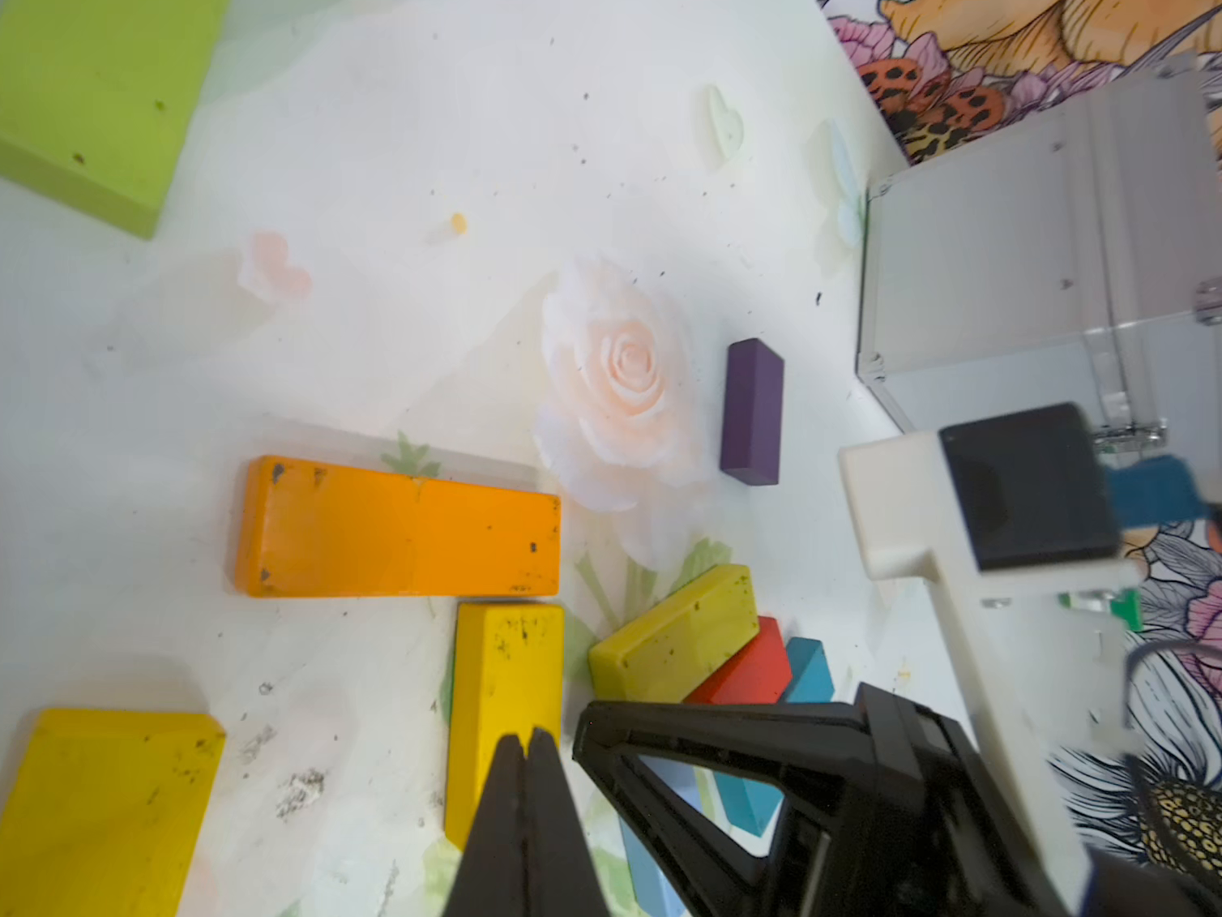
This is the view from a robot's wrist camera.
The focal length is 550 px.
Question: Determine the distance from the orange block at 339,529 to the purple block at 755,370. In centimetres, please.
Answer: About 20.6 cm.

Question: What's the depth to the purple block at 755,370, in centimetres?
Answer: 25.6 cm from the camera.

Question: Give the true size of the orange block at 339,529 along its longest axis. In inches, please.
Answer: I'd guess 3.4 in.

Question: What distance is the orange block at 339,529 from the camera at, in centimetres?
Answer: I'd say 12.5 cm.

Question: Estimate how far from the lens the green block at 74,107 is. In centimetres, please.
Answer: Close to 10.2 cm.

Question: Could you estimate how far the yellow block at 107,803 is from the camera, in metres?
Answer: It's about 0.096 m away.

